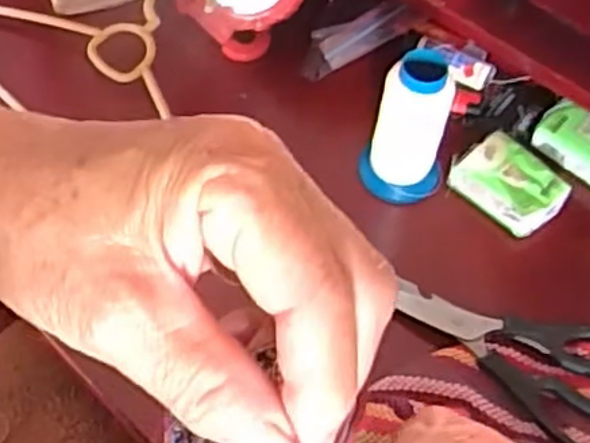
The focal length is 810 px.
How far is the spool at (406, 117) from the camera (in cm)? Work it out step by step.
Edge pixels: (420, 48), (392, 204)
Physical size ≈ 11.3 cm
Size in pixels = √((420 − 392)² + (204 − 48)²) = 158 px
Distance from the camera = focal length × physical size / size in pixels = 810 × 11.3 / 158 = 57.9 cm
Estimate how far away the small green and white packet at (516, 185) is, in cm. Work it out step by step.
Edge pixels: (466, 153), (553, 218)
Physical size ≈ 8.0 cm
Size in pixels = √((553 − 466)² + (218 − 153)²) = 109 px
Distance from the camera = focal length × physical size / size in pixels = 810 × 8.0 / 109 = 59.4 cm
